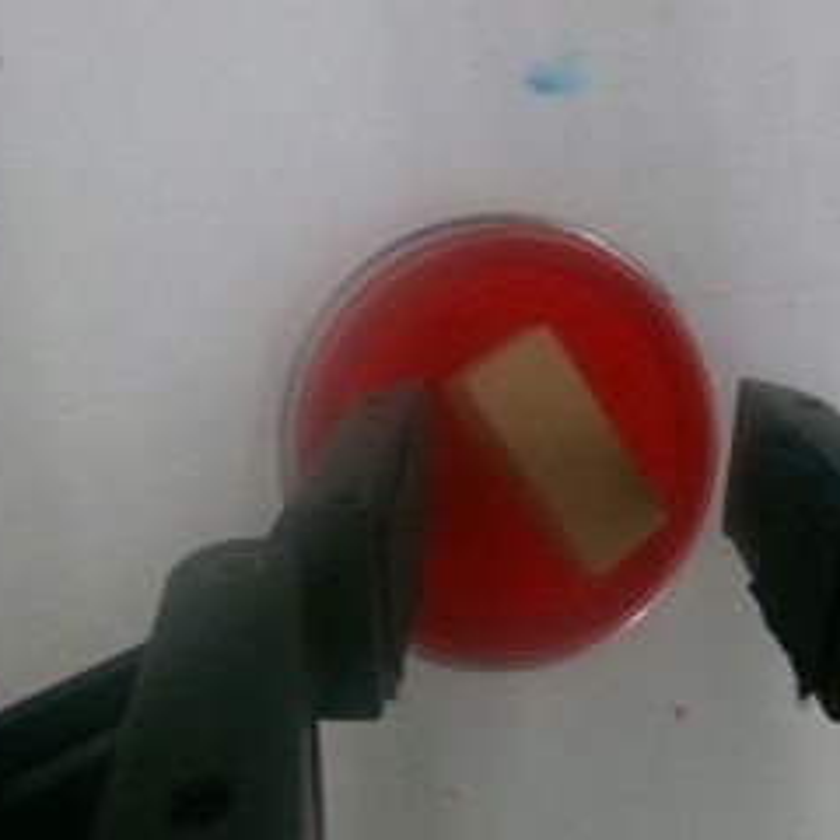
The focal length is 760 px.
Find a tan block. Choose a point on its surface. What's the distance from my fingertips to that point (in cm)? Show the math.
Where the fingertips would meet: at (580, 463), depth ≈ 11.2 cm
Tan block: at (561, 442), depth ≈ 11.1 cm
Forward = object depth − fingertip depth = 11.1 − 11.2 = -0.1 cm
Right of the fingertips ≈ -0.3 cm
Down from the fingertips ≈ -0.3 cm
Total distance = √(forward² + right² + down²) = √((-0.1)² + (-0.3)² + (-0.3)²) = 0.4 cm
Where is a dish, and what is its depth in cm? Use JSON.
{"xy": [453, 575], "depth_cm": 13.3}
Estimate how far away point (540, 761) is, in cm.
15.3
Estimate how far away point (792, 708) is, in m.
0.17
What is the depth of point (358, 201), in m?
0.14
